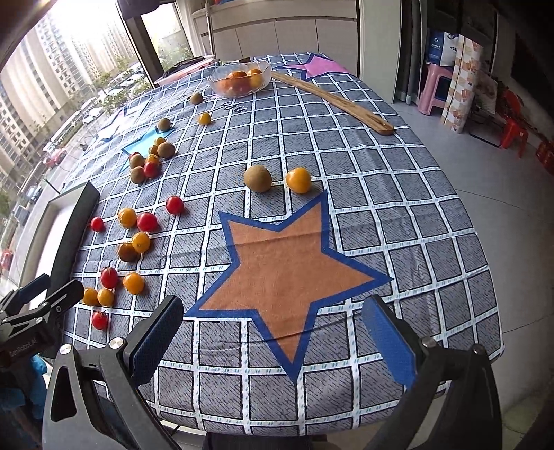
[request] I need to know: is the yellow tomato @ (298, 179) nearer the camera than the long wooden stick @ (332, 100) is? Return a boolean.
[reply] True
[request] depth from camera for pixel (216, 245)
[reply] 18.9 cm
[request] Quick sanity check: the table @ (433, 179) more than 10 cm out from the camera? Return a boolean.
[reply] True
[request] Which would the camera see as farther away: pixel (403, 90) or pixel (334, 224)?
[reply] Pixel (403, 90)
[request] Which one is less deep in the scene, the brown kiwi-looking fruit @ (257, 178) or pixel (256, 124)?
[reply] The brown kiwi-looking fruit @ (257, 178)
